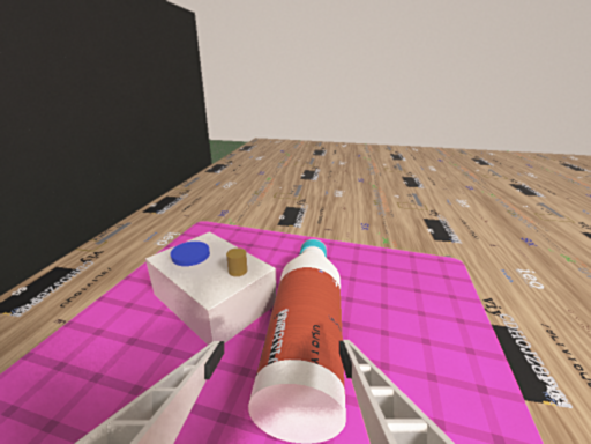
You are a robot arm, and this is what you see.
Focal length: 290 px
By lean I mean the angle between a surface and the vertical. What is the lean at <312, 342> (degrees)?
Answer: 77°
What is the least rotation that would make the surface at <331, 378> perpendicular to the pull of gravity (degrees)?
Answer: 43°
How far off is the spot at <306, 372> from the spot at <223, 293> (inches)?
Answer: 4 inches
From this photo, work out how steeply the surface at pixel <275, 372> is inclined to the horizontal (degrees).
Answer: 29°
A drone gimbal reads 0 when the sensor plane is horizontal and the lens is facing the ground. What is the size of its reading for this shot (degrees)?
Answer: 63°
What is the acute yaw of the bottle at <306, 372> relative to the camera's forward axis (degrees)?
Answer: 6°
